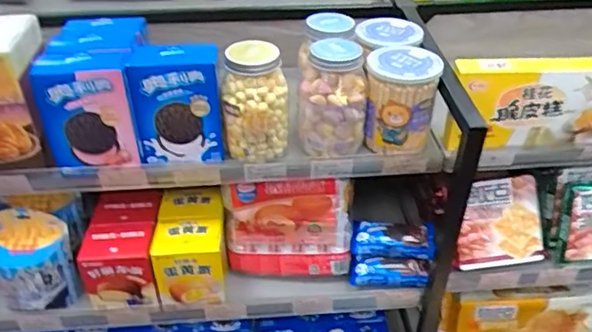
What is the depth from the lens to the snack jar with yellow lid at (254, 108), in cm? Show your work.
Edges: (254, 39), (254, 162)
Actual span across the line of sight ~ 14.5 cm
Span in pixels = 162 - 39 = 123 px
Focal length ~ 540 px
Depth = focal length * actual span / span in pixels = 540 * 14.5 / 123 = 63.7 cm
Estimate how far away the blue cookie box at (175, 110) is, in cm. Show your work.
Edges: (175, 45), (175, 161)
Actual span across the line of sight ~ 13.8 cm
Span in pixels = 161 - 45 = 116 px
Depth = focal length * actual span / span in pixels = 540 * 13.8 / 116 = 64.2 cm
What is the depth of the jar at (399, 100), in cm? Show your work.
Edges: (402, 45), (402, 154)
Actual span across the line of sight ~ 13.5 cm
Span in pixels = 154 - 45 = 109 px
Depth = focal length * actual span / span in pixels = 540 * 13.5 / 109 = 66.9 cm
